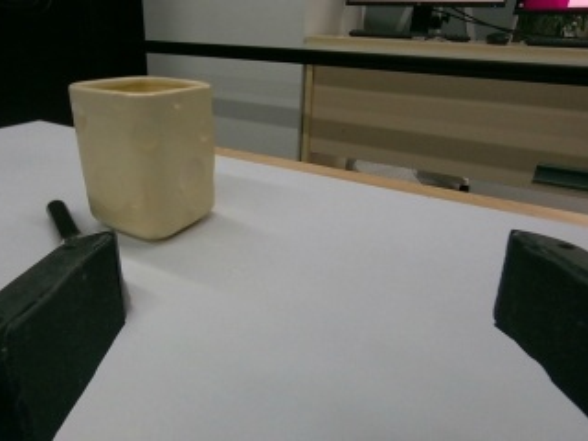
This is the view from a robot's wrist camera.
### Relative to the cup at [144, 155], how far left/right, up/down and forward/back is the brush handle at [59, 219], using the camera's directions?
left by 7.8 cm, down by 4.3 cm, forward by 3.9 cm

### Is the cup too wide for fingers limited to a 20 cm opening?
no

